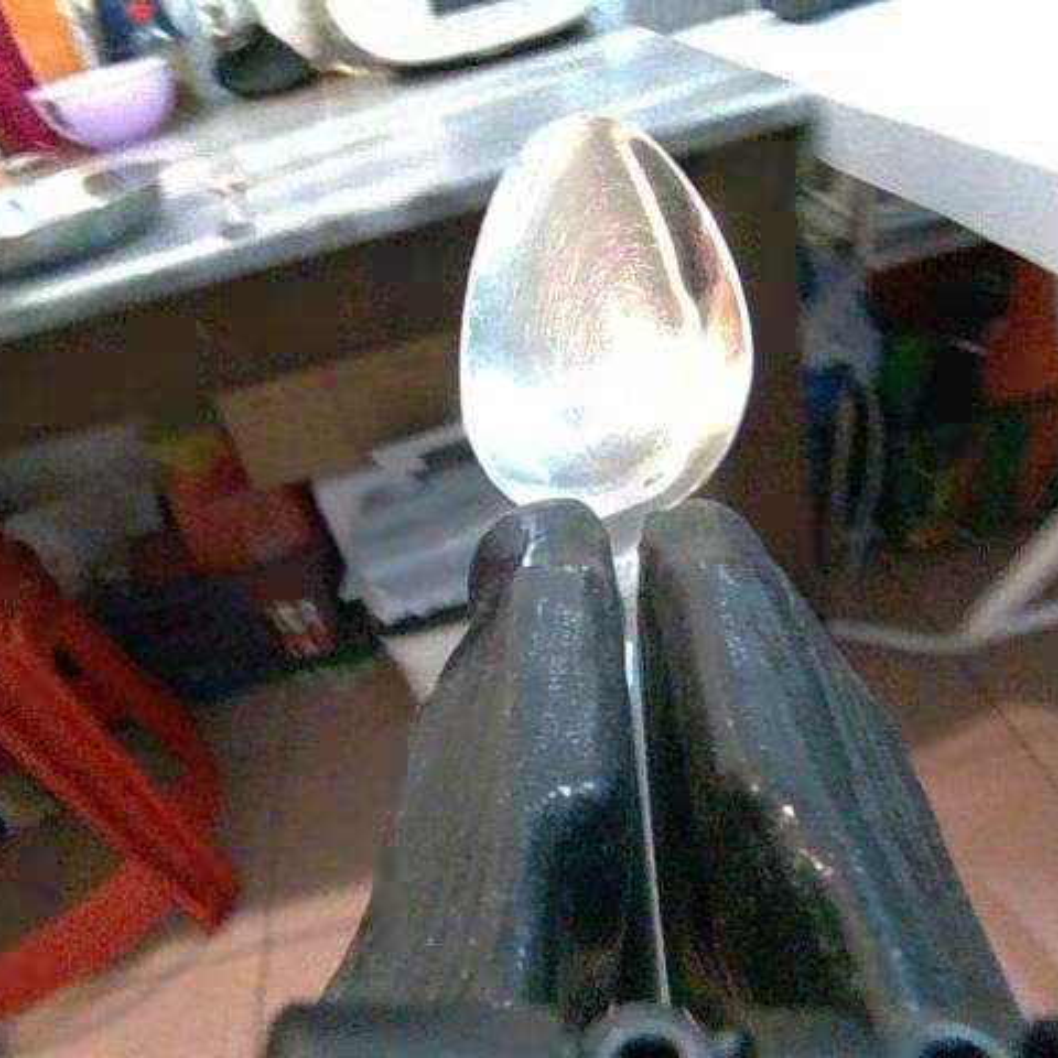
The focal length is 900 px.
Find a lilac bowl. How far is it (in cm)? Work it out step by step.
Location: (104, 109)
Edge pixels: (48, 124), (175, 88)
Span in pixels = sqrt((175 - 48)**2 + (124 - 88)**2) = 132 px
Physical span ~ 13.4 cm
Distance from the camera = focal length * physical span / span in pixels = 900 * 13.4 / 132 = 91.4 cm
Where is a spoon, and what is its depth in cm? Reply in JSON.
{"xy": [605, 325], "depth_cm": 12.2}
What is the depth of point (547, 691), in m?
0.064
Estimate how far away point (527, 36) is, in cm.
78.8
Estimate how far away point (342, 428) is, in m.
1.063
